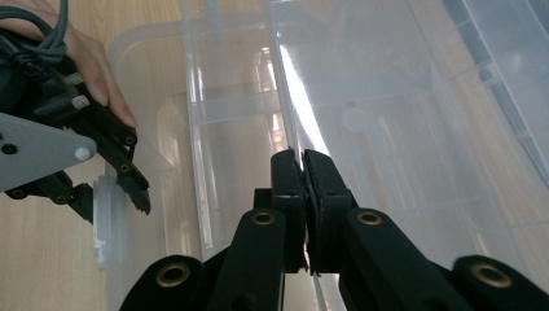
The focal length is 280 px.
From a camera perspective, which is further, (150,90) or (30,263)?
(150,90)

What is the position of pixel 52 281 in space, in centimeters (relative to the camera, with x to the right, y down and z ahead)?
(-21.1, 12.0, 26.7)

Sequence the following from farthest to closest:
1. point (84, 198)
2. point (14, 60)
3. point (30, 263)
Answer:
point (30, 263) > point (84, 198) > point (14, 60)

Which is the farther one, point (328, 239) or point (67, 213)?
point (67, 213)

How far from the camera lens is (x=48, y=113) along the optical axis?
134mm

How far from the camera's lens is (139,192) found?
0.218 metres

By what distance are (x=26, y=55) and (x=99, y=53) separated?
5.5cm

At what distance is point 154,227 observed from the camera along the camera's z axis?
0.937 feet

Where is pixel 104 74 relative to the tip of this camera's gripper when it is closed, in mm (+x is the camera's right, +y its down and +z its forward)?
(-116, -60, 64)

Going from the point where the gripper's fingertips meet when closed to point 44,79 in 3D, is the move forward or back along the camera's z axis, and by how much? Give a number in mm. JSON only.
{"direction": "forward", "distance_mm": 20}

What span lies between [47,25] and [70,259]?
235mm

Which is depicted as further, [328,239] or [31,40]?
[31,40]

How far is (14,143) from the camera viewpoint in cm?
11.6

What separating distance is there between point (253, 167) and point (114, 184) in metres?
0.132

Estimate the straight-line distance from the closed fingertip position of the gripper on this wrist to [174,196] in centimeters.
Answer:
22.0

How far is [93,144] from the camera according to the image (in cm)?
13.0

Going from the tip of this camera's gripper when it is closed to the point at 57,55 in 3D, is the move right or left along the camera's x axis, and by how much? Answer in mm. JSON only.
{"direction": "left", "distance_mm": 114}

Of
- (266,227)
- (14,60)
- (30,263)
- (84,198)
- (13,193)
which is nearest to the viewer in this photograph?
(266,227)

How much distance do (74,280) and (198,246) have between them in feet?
0.392

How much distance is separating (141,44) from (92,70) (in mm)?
160

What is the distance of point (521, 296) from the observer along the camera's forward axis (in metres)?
0.052

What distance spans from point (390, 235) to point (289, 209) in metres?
0.027

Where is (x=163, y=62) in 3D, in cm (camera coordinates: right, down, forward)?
(-13.5, -11.5, 34.4)

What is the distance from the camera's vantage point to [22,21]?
13.5 cm

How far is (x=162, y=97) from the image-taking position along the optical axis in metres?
0.336

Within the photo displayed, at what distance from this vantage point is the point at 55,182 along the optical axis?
0.613 feet

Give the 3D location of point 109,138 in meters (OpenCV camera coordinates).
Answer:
(-0.110, -0.012, 0.188)
